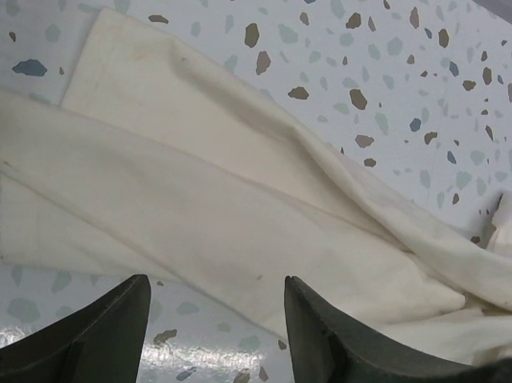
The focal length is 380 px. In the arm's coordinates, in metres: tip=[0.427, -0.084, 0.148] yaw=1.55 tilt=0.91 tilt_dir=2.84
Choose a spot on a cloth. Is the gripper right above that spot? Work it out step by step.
Cloth: pixel (167, 170)
Where the gripper would land: (160, 257)
Error right in the image ≈ 0.004 m
Error up in the image ≈ 0.064 m
Image right, in the arm's axes = (cos(yaw), sin(yaw)) = (cos(1.55), sin(1.55)) = (0.021, 1.000)
Image up, in the arm's axes = (-sin(yaw), cos(yaw)) = (-1.000, 0.021)
Move = error right · image right + error up · image up = 0.004 · (0.021, 1.000) + 0.064 · (-1.000, 0.021) = (-0.064, 0.005) m
New position = tip + move = (0.427, -0.084) + (-0.064, 0.005) = (0.363, -0.079) m
Distance to move = √((-0.064)² + 0.005²) = 0.064 m
Lined up (within 0.02 m)? 0.064 ≥ 0.02, so no
